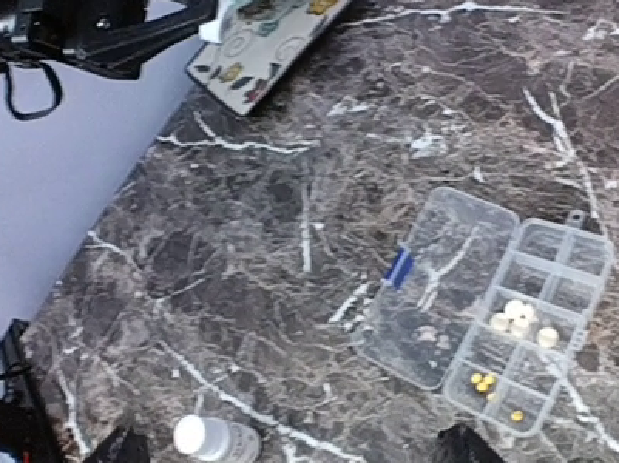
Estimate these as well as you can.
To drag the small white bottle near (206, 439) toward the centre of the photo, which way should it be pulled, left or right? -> Right
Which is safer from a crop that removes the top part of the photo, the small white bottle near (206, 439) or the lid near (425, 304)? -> The small white bottle
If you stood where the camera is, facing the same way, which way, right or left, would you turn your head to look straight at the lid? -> Right
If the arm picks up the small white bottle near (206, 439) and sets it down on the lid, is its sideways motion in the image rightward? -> Yes
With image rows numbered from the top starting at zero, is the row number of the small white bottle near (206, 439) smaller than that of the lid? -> No
